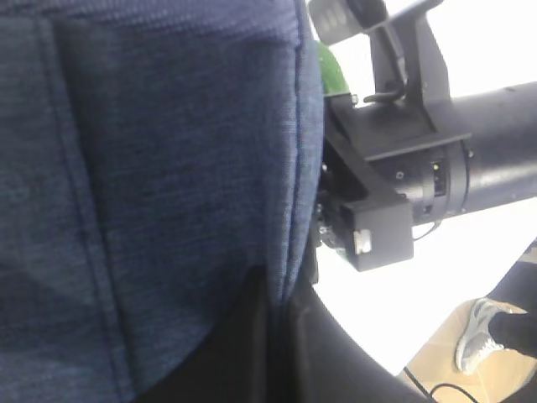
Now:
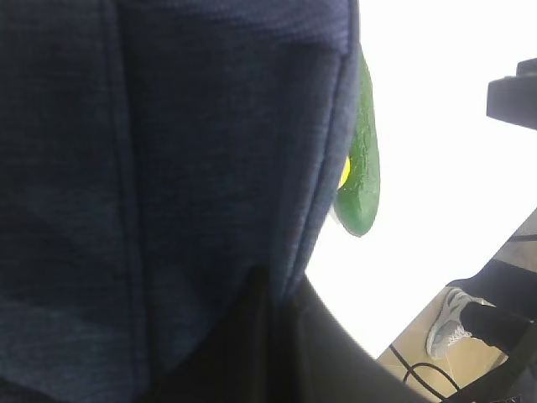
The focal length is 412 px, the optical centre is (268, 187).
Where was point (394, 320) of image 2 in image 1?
[408, 337]
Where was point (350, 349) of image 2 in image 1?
on the gripper
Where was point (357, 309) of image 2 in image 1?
[364, 327]
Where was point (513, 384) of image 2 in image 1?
out of view
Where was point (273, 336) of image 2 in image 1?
on the gripper
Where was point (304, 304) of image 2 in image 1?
on the gripper
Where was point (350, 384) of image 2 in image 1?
on the gripper
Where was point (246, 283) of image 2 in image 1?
on the gripper
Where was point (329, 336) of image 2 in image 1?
on the gripper
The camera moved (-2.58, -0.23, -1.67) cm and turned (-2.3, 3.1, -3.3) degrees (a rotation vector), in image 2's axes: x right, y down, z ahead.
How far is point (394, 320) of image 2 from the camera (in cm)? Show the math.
In image 1: (408, 337)
Lens distortion: small
Without the rotation = (408, 337) rotated by (2.3, -3.1, 3.3) degrees = (374, 323)
Parallax in x = 374 − 394 = -20 px
Pixels from centre = 374 − 268 = 106 px
Depth = (focal length × move right − pixels from centre × move ahead) ÷ parallax = (412 × (-2.58) − 106 × (-1.67)) ÷ (-20) = (-1062.96 − (-177.02)) ÷ (-20) = -885.94 ÷ (-20) = 44.3 cm
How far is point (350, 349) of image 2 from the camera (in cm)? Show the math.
In image 1: it moves with the camera, so can't triangulate
Estimated depth ≈ 7.8 cm
